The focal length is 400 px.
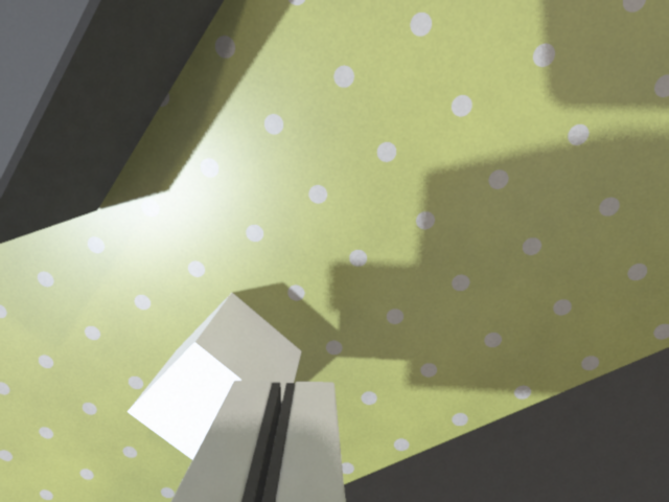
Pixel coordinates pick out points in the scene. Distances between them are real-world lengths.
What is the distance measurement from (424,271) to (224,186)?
0.180ft

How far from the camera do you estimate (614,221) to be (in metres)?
0.095

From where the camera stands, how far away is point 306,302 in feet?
0.350

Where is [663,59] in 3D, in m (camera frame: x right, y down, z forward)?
(0.070, -0.041, 0.084)

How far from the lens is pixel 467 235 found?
98 millimetres

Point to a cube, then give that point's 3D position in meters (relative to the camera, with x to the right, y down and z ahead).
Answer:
(212, 372), at (-0.026, 0.026, 0.085)

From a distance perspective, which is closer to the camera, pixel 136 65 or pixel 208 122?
pixel 136 65

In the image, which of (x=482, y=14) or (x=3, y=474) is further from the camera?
(x=3, y=474)

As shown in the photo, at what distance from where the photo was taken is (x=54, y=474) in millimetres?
132

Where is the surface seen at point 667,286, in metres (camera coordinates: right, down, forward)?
(0.084, 0.009, 0.099)

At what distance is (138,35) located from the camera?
0.221 ft

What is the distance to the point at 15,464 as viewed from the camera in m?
0.132

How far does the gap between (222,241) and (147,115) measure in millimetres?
34

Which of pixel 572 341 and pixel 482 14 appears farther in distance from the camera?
pixel 572 341

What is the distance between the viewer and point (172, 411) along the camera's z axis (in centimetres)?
8.9

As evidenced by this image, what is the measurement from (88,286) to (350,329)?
0.240 feet

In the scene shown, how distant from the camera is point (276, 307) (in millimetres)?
108

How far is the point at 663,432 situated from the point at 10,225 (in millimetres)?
527
